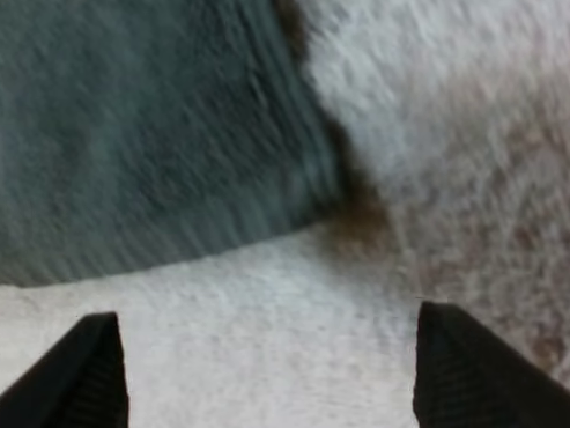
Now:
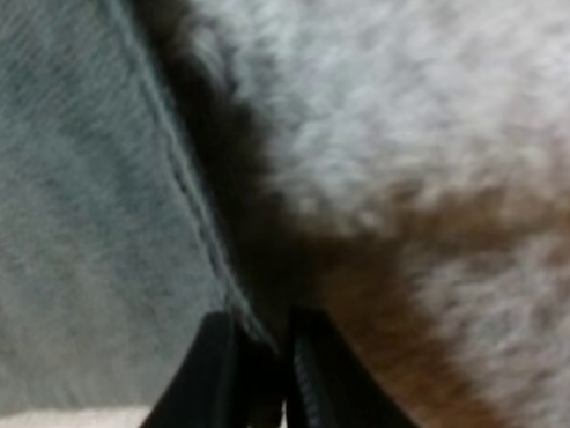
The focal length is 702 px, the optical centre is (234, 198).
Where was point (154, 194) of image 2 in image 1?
[207, 81]
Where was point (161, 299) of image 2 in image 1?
[190, 176]
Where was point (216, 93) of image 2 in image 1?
out of view
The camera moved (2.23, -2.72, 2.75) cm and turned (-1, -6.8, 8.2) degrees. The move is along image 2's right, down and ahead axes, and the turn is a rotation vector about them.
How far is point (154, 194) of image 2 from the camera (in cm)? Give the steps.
Same point in image 1: (207, 81)
Lens distortion: small
Corrected for the turn = (207, 81) rotated by (1, 6.8, -8.2) degrees = (273, 67)
Parallax in y = 67 - 194 = -127 px
Pixels from centre = 67 - 198 = -131 px
Depth = (focal length * move down - pixels from centre * move ahead) / parallax = (702 * (-2.72) - (-131) * 2.75) / (-127) = (-1909.44 - (-360.25)) / (-127) = -1549.19 / (-127) = 12.2 cm
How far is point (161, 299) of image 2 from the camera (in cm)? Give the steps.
Same point in image 1: (190, 176)
Lens distortion: small
Corrected for the turn = (190, 176) rotated by (1, 6.8, -8.2) degrees = (270, 164)
Parallax in y = 164 - 299 = -135 px
Pixels from centre = 164 - 198 = -34 px
Depth = (focal length * move down - pixels from centre * move ahead) / parallax = (702 * (-2.72) - (-34) * 2.75) / (-135) = (-1909.44 - (-93.5)) / (-135) = -1815.94 / (-135) = 13.5 cm
